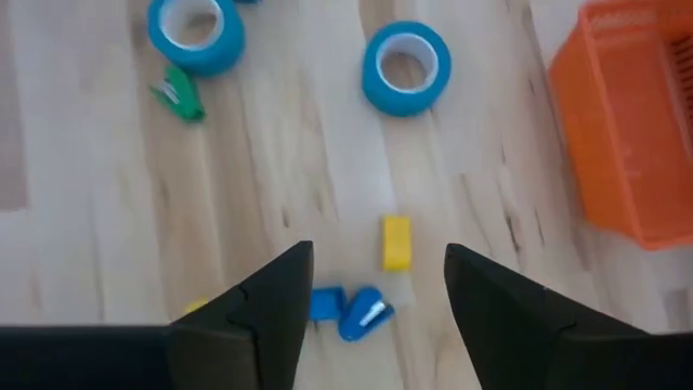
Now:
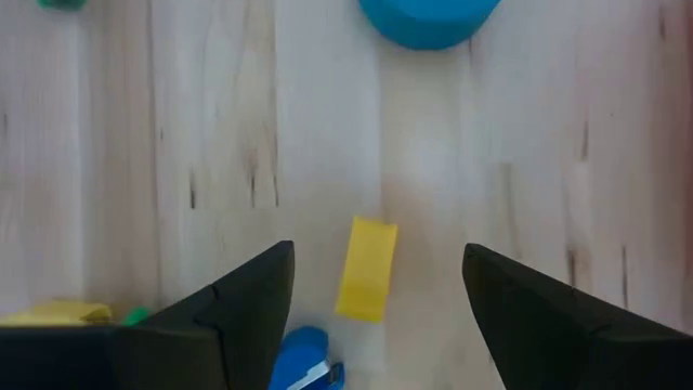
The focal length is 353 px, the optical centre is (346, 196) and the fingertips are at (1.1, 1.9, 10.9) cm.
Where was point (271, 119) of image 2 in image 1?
[325, 170]
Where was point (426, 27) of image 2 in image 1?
[406, 106]
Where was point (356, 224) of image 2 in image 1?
[386, 220]
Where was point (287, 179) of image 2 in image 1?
[341, 204]
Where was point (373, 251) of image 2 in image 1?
[398, 233]
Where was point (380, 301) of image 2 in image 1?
[407, 261]
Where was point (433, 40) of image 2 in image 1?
[410, 109]
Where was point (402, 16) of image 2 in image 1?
[390, 99]
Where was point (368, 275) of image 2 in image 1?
[398, 247]
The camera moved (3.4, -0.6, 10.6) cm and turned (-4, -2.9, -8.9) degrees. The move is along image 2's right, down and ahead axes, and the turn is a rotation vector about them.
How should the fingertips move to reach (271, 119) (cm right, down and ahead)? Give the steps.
Same point in image 1: (325, 170)
Lens distortion: small
Without the rotation = (325, 170) rotated by (4, 2.9, 8.9) degrees = (349, 144)
Parallax in x = 349 - 271 = 78 px
Pixels from centre = 349 - 346 = 3 px
Depth = (focal length * move right - pixels from centre * move ahead) / parallax = (353 * 3.4 - 3 * 10.6) / 78 = (1200.2 - 31.8) / 78 = 1168.4 / 78 = 15.0 cm
Right of the camera = (x - centre x) * depth / focal length = (271 - 346) * 15.0 / 353 = -3.2 cm
Down from the camera = (y - centre y) * depth / focal length = (119 - 196) * 15.0 / 353 = -3.3 cm
From the fingertips = (right, down, depth) - fingertips = (-3.2, -3.3, 15.0) - (1.1, 1.9, 10.9) = (-4.3, -5.2, 4.1) cm
If I closed now, would that point be between the fingertips? no
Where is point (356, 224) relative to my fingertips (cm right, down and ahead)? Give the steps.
Same point in image 1: (386, 220)
Lens distortion: small
Without the rotation = (386, 220) rotated by (4, 2.9, 8.9) degrees = (402, 203)
Parallax in x = 402 - 356 = 46 px
Pixels from centre = 402 - 346 = 56 px
Depth = (focal length * move right - pixels from centre * move ahead) / parallax = (353 * 3.4 - 56 * 10.6) / 46 = (1200.2 - 593.6) / 46 = 606.6 / 46 = 13.2 cm
Right of the camera = (x - centre x) * depth / focal length = (356 - 346) * 13.2 / 353 = 0.4 cm
Down from the camera = (y - centre y) * depth / focal length = (224 - 196) * 13.2 / 353 = 1.0 cm
From the fingertips = (right, down, depth) - fingertips = (0.4, 1.0, 13.2) - (1.1, 1.9, 10.9) = (-0.7, -0.9, 2.3) cm
If I closed now, would that point be between the fingertips? no
